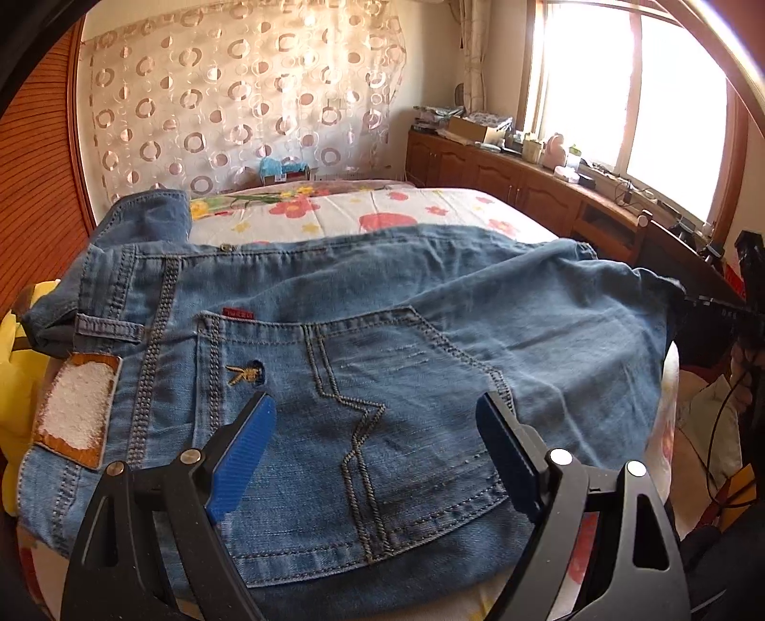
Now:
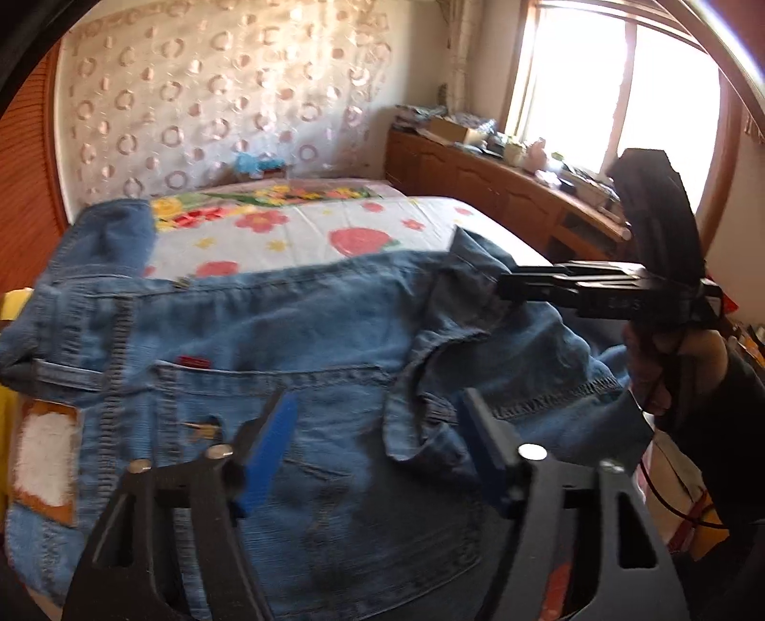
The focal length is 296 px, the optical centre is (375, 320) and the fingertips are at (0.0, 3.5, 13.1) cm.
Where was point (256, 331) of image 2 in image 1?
[296, 289]
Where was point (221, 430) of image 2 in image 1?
[262, 373]
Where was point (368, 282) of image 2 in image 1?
[399, 249]
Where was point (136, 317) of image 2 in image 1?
[182, 276]
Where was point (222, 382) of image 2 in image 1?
[264, 332]
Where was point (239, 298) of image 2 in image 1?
[280, 261]
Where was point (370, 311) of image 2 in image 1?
[402, 275]
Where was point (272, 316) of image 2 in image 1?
[311, 276]
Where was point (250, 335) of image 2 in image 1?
[290, 292]
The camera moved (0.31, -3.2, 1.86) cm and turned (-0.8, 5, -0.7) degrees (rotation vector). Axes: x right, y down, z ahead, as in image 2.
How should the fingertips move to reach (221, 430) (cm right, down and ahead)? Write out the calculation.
Match in image 1: (262, 373)
Lens distortion: too large to triangulate
Depth by eye ≈ 12.9 cm
Right of the camera ≈ -7.9 cm
Down from the camera ≈ 5.7 cm
From the fingertips = (right, down, depth) − fingertips = (-7.9, 5.7, 12.9) − (0.0, 3.5, 13.1) = (-7.9, 2.2, -0.2) cm
Would closing now pinch that exact spot? no
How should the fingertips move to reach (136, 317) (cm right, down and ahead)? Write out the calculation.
Match in image 1: (182, 276)
Lens distortion: too large to triangulate
Depth by eye ≈ 13.6 cm
Right of the camera ≈ -14.5 cm
Down from the camera ≈ -0.2 cm
From the fingertips = (right, down, depth) − fingertips = (-14.5, -0.2, 13.6) − (0.0, 3.5, 13.1) = (-14.5, -3.7, 0.5) cm
Would closing now pinch that exact spot? no
